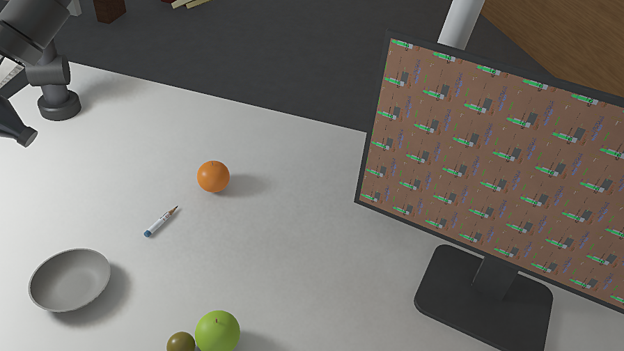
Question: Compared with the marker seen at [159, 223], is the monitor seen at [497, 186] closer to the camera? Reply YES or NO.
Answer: YES

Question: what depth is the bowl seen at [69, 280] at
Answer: 85.0 centimeters

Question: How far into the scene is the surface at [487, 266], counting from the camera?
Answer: 84.4 centimeters

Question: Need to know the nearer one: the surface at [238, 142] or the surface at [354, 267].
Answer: The surface at [354, 267]

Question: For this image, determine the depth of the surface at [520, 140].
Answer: 67.0 centimeters

